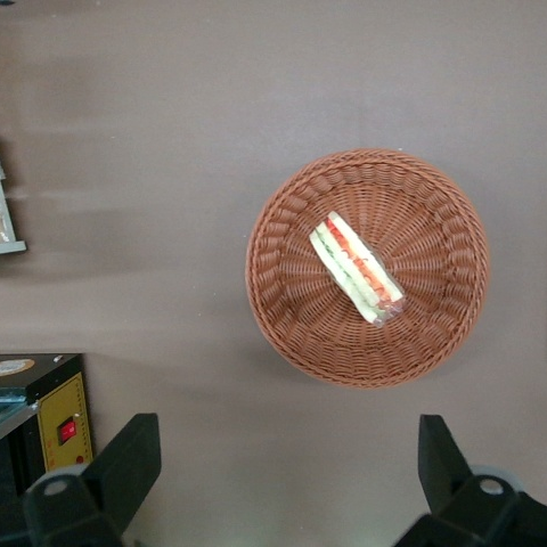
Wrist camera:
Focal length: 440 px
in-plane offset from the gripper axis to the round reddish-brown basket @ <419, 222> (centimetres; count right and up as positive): [13.4, 5.7]
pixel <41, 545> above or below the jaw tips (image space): below
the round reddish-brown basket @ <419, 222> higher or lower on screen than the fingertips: higher
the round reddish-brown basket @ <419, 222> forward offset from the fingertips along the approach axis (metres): 0.411
